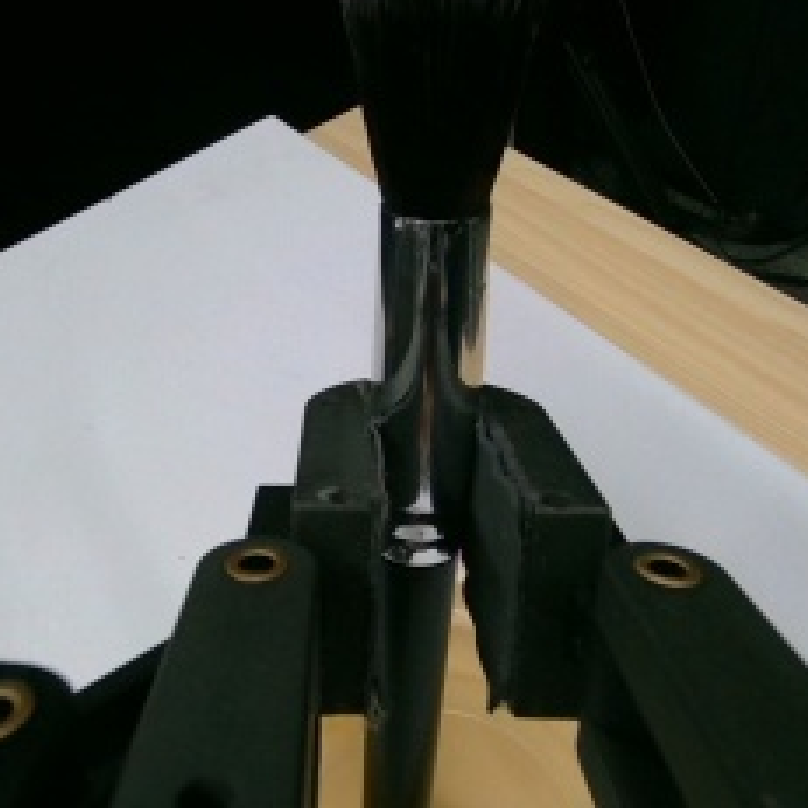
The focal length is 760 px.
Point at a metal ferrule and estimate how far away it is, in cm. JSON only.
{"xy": [431, 264], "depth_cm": 8.1}
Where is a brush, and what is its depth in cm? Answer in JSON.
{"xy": [438, 22], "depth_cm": 6.6}
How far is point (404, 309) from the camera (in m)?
0.084
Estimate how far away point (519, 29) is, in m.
0.067
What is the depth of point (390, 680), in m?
0.095
